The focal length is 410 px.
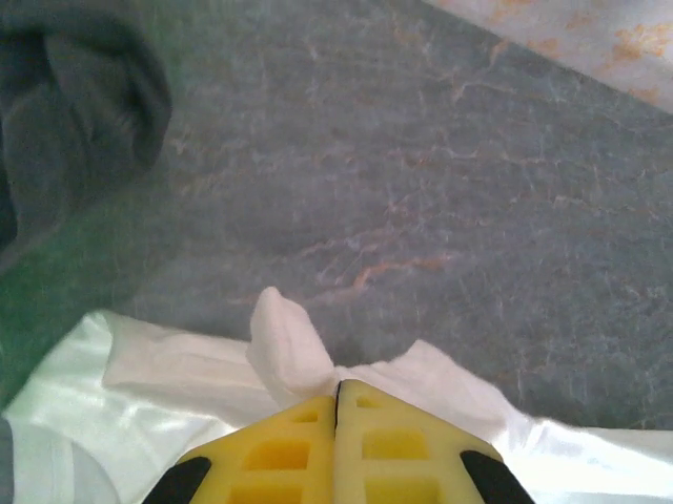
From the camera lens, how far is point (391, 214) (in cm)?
33.3

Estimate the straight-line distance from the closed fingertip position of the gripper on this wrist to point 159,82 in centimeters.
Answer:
15.7

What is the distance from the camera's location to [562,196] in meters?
0.39

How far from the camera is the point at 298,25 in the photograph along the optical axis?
34.1cm

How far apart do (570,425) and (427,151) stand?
262 millimetres

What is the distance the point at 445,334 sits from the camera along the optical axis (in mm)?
326

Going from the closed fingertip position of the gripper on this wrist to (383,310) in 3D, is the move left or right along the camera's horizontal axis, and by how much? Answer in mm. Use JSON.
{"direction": "right", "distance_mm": 38}

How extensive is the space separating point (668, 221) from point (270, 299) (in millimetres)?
469

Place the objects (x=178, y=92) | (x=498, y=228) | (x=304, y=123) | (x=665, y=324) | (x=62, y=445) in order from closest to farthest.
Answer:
1. (x=62, y=445)
2. (x=178, y=92)
3. (x=304, y=123)
4. (x=498, y=228)
5. (x=665, y=324)

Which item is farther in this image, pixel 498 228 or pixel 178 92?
pixel 498 228

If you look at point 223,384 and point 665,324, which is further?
point 665,324

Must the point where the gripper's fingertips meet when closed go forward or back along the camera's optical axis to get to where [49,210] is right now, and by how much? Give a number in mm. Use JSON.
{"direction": "forward", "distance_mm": 59}

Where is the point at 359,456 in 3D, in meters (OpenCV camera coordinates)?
(0.004, 0.031, 0.063)

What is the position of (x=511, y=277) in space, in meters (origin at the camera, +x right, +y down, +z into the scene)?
(0.156, 0.021, 0.356)

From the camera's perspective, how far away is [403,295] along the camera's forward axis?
1.056 feet

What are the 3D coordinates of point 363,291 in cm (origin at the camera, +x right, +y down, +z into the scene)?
(2.4, 2.9, 31.3)

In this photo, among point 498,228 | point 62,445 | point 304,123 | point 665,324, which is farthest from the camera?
point 665,324

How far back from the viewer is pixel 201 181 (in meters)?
0.29

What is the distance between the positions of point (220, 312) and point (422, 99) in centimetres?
25.0

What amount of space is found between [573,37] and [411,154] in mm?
238

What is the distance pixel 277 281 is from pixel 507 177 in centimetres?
23.3

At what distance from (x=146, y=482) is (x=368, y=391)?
221 mm

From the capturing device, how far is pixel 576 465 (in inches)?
12.68

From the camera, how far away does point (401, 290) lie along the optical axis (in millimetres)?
322

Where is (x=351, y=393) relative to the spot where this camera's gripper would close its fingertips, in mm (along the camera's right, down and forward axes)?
(3, -5, -7)

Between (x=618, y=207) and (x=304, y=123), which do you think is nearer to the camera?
(x=304, y=123)

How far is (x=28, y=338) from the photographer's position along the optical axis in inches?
9.59
